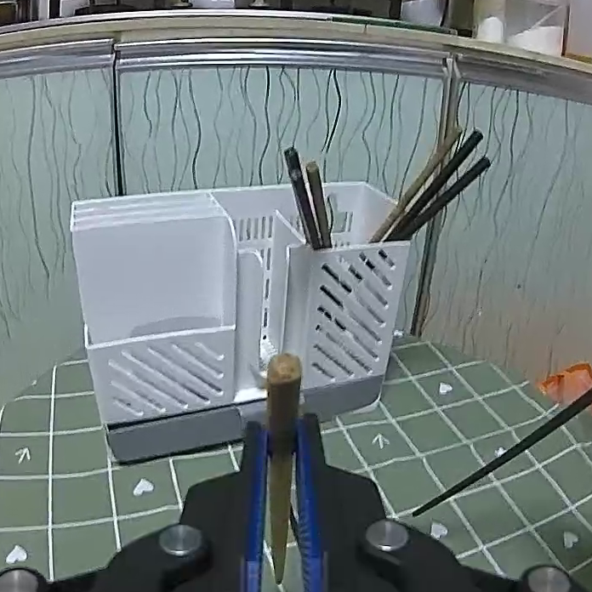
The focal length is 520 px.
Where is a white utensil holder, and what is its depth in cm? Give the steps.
Pixel: (193, 284)
Edges: (85, 322), (400, 298)
Size in the image = sqrt((400 - 85)^2 + (322 - 298)^2) = 316 px
True size: about 23.5 cm
Depth = focal length * true size / size in the image = 520 * 23.5 / 316 = 38.7 cm
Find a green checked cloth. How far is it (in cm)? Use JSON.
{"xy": [32, 492], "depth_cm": 34.8}
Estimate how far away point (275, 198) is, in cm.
41.1
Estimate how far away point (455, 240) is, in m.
0.748
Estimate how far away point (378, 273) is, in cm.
38.5
